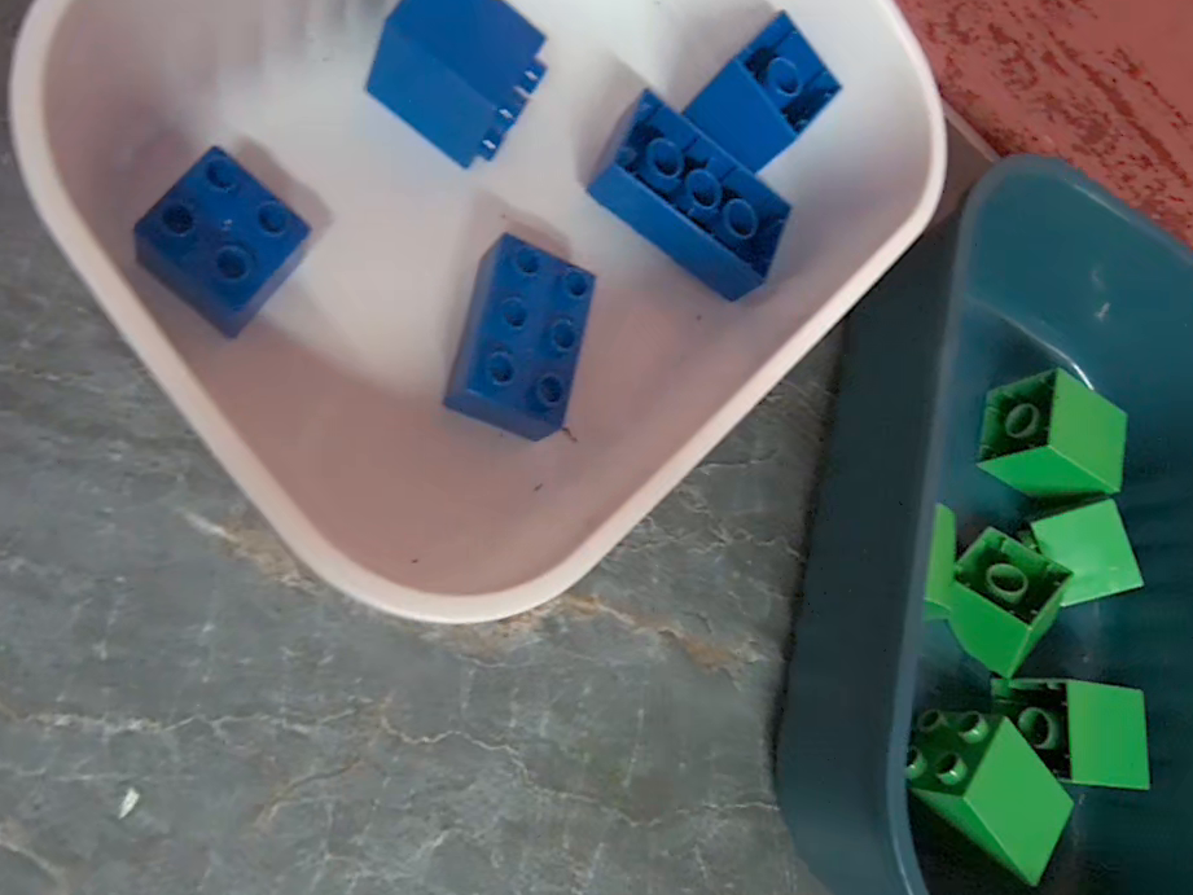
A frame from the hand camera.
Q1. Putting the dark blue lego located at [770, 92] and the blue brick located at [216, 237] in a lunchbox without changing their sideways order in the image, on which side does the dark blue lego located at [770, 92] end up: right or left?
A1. right

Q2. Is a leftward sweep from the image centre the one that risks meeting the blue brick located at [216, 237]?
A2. yes

